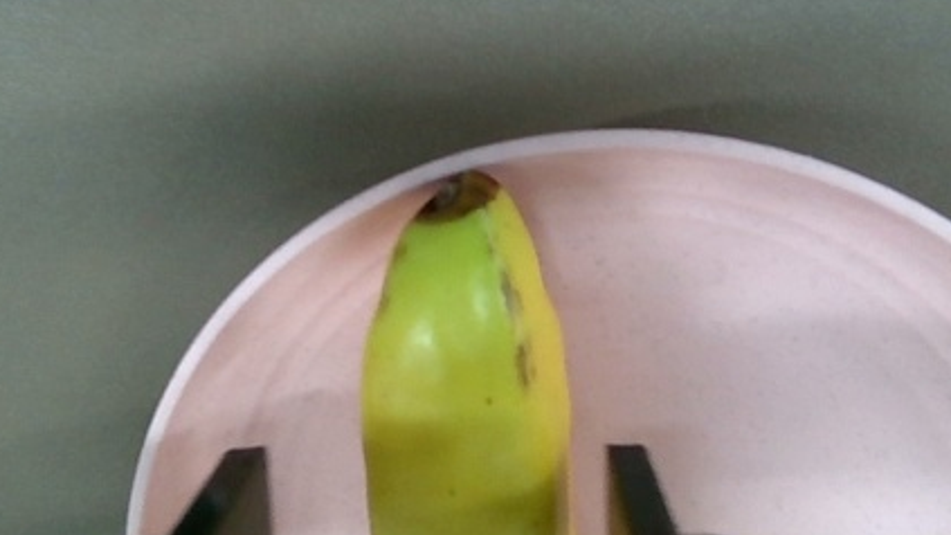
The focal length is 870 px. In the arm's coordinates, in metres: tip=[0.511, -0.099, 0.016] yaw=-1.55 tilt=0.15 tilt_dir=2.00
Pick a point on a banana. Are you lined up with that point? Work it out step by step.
Banana: pixel (468, 468)
Where the gripper would land: (435, 484)
Offset right in the picture ≈ 0.009 m
Offset up in the picture ≈ 0.013 m
Picture right, in the arm's axes = (cos(yaw), sin(yaw)) = (cos(-1.55), sin(-1.55)) = (0.021, -1.000)
Picture up, in the arm's axes = (-sin(yaw), cos(yaw)) = (1.000, 0.021)
Move = offset right * picture right + offset up * picture up = 0.009 * (0.021, -1.000) + 0.013 * (1.000, 0.021) = (0.013, -0.009) m
Target = tip + move = (0.511, -0.099) + (0.013, -0.009) = (0.524, -0.108) m
Distance to move = sqrt(0.013^2 + (-0.009)^2) = 0.016 m
Lined up (within 0.02 m)? 0.016 < 0.02, so yes
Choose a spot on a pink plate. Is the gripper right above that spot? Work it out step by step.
Pink plate: pixel (848, 367)
Where the gripper would land: (435, 484)
Offset right in the picture ≈ 0.077 m
Offset up in the picture ≈ 0.019 m
Picture right, in the arm's axes = (cos(yaw), sin(yaw)) = (cos(-1.55), sin(-1.55)) = (0.021, -1.000)
Picture up, in the arm's axes = (-sin(yaw), cos(yaw)) = (1.000, 0.021)
Move = offset right * picture right + offset up * picture up = 0.077 * (0.021, -1.000) + 0.019 * (1.000, 0.021) = (0.021, -0.077) m
Target = tip + move = (0.511, -0.099) + (0.021, -0.077) = (0.532, -0.176) m
Distance to move = sqrt(0.021^2 + (-0.077)^2) = 0.080 m
Lined up (within 0.02 m)? 0.080 >= 0.02, so no
